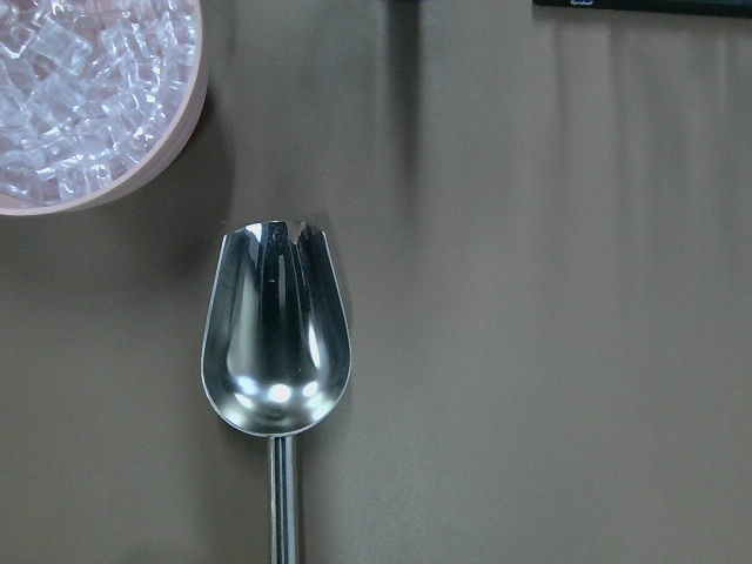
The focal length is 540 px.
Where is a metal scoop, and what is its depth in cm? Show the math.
Location: (275, 363)
Opposite edges: (206, 392), (342, 392)
Span in pixels = 342 - 206 = 136 px
Physical span: about 8.9 cm
Distance = focal length * physical span / span in pixels = 540 * 8.9 / 136 = 35.3 cm
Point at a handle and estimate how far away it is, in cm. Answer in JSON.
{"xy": [280, 445], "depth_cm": 35.2}
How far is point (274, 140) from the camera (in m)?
0.401
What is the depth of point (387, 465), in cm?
39.8
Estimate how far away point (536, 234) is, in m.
0.402
